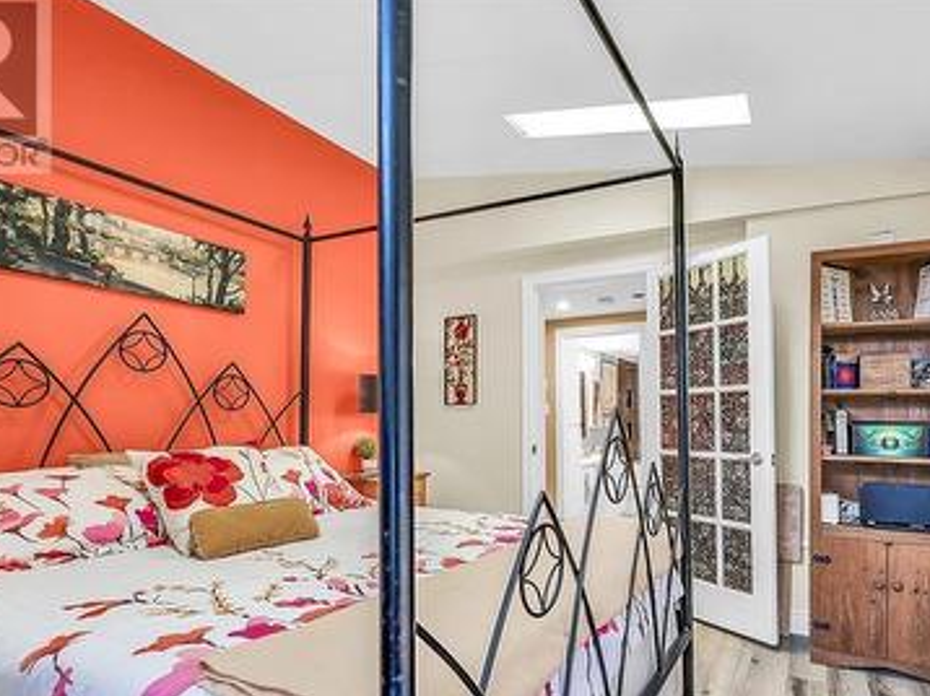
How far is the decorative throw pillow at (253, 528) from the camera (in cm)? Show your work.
Opposite edges: (188, 536), (316, 518)
Physical span ≈ 40.9 cm
Span in the image = √((316 − 188)² + (536 − 518)²) = 129 px
Focal length ≈ 620 px
Distance from the camera = focal length × physical span ÷ span in the image = 620 × 40.9 ÷ 129 = 196.6 cm
